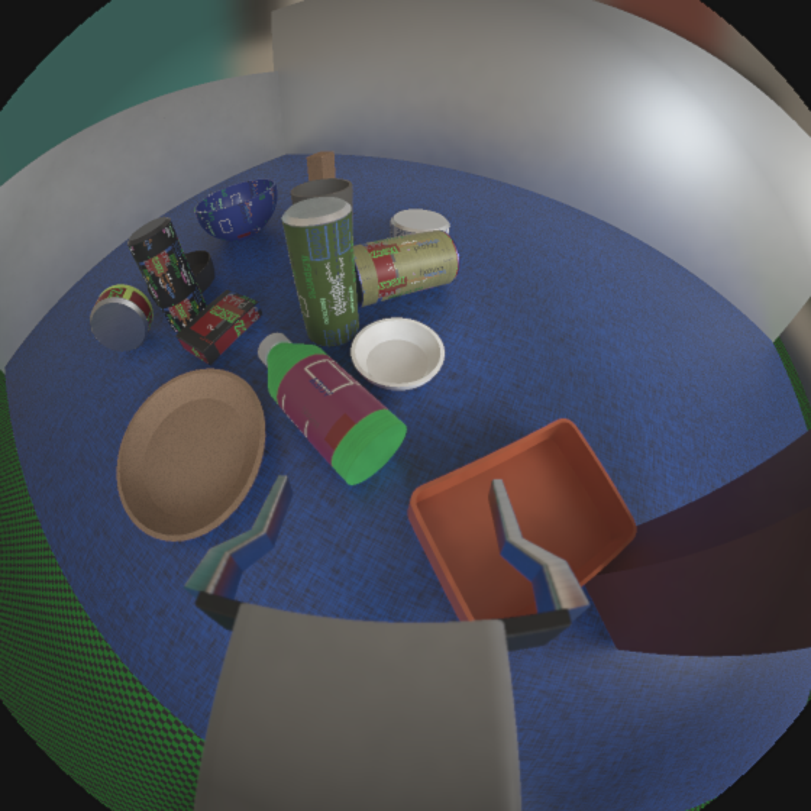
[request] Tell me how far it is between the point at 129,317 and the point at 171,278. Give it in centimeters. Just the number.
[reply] 8.0
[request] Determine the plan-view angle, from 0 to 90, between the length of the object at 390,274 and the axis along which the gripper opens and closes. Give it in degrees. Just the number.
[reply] 29
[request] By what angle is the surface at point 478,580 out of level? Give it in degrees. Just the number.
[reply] 0
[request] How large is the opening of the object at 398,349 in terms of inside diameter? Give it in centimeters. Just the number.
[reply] 7.4
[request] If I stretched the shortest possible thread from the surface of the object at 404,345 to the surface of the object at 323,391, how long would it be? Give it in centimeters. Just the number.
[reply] 1.3
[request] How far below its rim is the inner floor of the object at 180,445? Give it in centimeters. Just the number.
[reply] 1.6
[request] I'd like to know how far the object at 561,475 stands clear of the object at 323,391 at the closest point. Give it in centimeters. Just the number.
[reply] 3.5
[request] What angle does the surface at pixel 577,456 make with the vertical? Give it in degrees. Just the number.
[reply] 0
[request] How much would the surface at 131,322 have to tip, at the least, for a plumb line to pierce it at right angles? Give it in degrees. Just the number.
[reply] 90
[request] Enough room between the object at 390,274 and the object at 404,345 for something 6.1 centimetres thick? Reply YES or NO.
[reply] NO
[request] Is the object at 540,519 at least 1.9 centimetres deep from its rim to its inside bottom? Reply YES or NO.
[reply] YES
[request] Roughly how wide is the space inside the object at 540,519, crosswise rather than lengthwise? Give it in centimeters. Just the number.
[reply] 10.6
